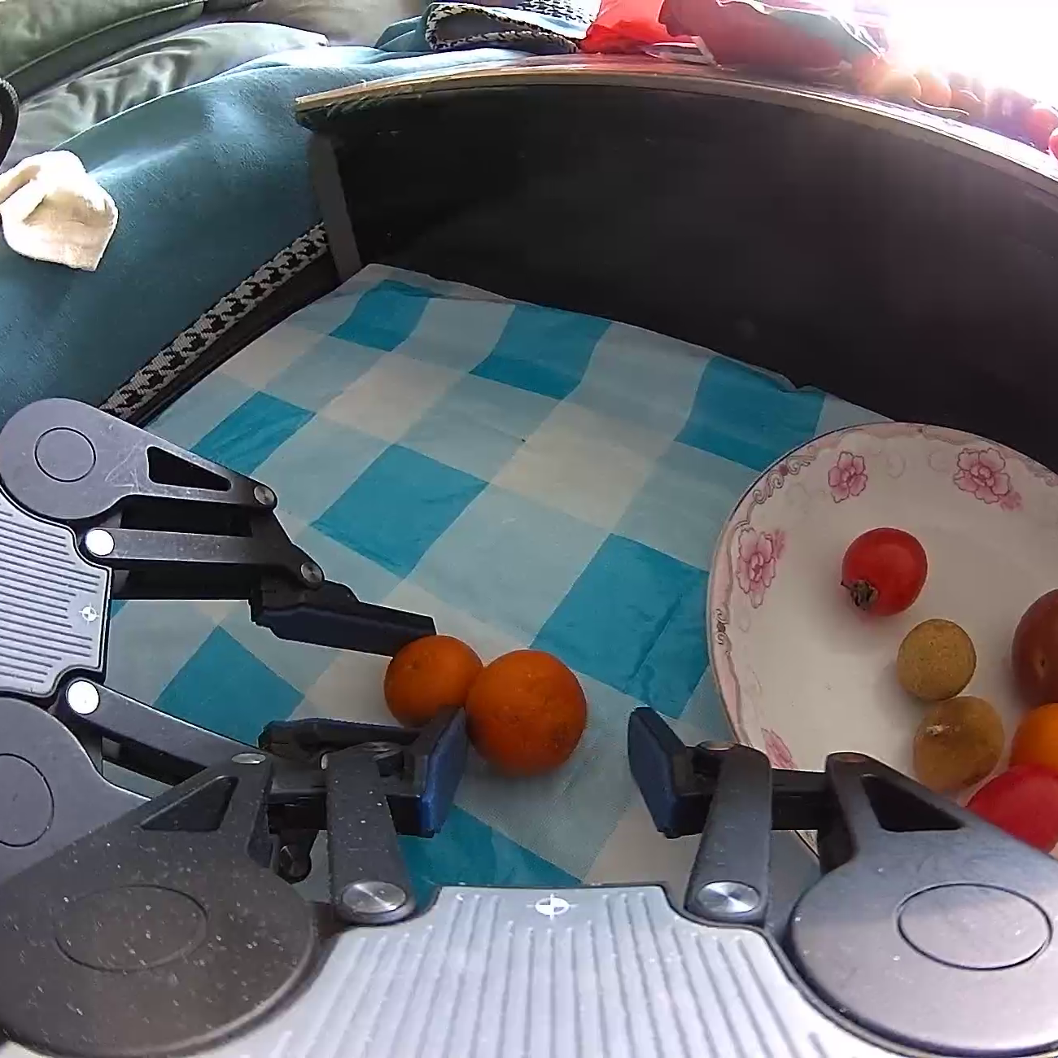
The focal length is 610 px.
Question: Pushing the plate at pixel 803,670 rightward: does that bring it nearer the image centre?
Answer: no

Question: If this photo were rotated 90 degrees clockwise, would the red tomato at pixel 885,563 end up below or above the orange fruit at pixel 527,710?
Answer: below

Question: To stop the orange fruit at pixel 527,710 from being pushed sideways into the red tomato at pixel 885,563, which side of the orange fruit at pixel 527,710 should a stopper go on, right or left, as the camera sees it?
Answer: right

